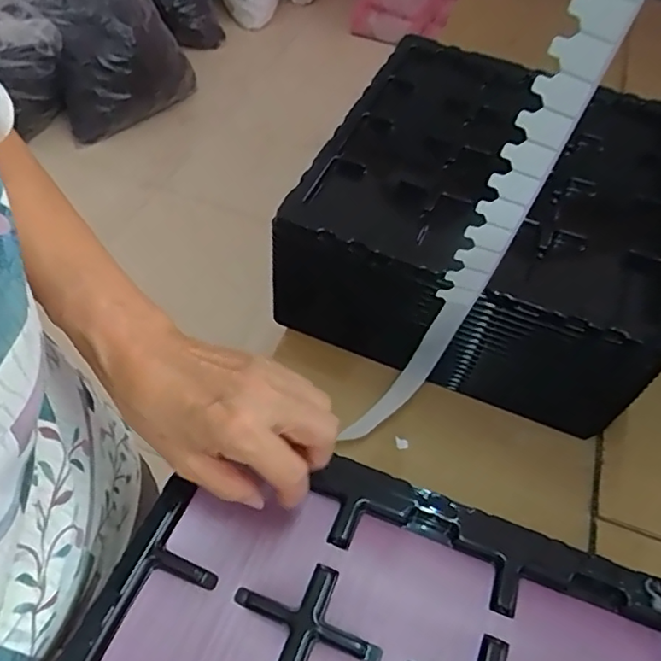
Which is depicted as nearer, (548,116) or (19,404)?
(19,404)

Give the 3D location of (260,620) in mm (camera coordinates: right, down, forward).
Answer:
(-41, 171, 337)

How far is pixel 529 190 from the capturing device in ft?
1.141

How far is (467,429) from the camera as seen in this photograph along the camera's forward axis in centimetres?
52.0

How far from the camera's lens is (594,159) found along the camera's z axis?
22.26 inches

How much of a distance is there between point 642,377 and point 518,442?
0.387ft

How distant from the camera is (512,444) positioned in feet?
1.688

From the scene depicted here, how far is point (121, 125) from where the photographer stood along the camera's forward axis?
5.922 feet

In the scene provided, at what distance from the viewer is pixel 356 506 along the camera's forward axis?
0.374 metres

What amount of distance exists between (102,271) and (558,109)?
277 millimetres

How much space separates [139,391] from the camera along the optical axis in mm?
319

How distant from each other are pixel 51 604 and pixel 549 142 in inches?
14.85

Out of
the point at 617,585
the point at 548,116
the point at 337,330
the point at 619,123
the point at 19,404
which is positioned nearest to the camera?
the point at 19,404

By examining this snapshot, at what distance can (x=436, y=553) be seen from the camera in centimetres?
36.9

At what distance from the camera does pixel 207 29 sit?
2.189 m

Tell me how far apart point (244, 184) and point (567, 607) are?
6.688ft

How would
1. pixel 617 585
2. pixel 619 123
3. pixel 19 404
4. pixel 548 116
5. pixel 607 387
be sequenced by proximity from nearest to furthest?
pixel 19 404 → pixel 548 116 → pixel 617 585 → pixel 607 387 → pixel 619 123

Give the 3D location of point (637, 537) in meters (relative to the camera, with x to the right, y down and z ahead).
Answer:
(0.255, 0.172, 0.473)

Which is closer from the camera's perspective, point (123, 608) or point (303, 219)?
point (123, 608)

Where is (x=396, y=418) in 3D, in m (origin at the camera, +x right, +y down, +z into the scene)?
(0.061, 0.081, 0.525)

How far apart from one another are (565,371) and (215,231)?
193.0cm

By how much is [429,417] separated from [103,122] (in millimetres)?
1671
